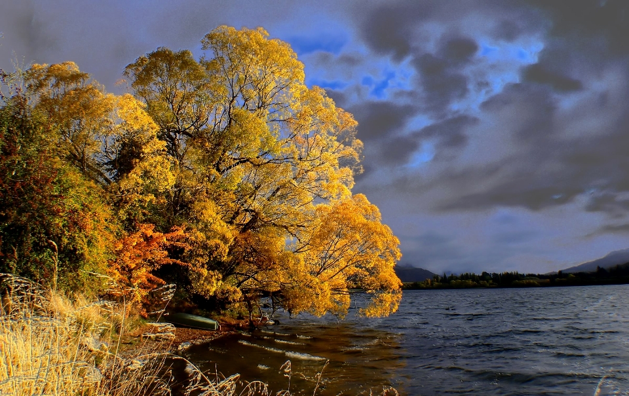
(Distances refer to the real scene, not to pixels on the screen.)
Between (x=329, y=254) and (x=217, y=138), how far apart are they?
346 inches

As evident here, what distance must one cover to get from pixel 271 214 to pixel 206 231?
3620 mm

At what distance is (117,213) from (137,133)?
12.5 ft

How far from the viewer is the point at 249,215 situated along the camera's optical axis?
73.5 ft

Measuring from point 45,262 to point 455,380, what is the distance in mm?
12779

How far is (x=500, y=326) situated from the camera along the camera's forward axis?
23.7m

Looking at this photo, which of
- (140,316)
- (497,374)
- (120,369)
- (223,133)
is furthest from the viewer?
(223,133)

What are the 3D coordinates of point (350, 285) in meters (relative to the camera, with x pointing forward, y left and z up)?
(20.69, -1.99, -4.86)

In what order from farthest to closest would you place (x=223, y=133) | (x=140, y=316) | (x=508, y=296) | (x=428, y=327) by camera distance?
(x=508, y=296), (x=428, y=327), (x=223, y=133), (x=140, y=316)

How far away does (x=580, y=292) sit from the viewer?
67188 mm

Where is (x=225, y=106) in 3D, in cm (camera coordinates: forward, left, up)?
(2109, 509, 522)

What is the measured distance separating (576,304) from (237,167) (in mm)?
40531

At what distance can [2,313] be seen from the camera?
7.91 m

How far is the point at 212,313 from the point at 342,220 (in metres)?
9.71

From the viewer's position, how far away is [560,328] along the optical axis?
21.6 meters

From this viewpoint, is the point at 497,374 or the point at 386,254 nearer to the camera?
the point at 497,374

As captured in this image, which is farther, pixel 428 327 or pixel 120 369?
pixel 428 327

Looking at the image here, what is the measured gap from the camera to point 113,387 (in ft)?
19.5

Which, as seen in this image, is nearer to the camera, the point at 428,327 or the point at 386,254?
the point at 386,254

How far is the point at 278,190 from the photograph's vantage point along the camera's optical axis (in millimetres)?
20391

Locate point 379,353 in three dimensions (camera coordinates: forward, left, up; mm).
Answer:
(14836, -2582, -6238)

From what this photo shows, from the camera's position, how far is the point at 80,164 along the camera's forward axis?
722 inches

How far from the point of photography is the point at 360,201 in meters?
20.8
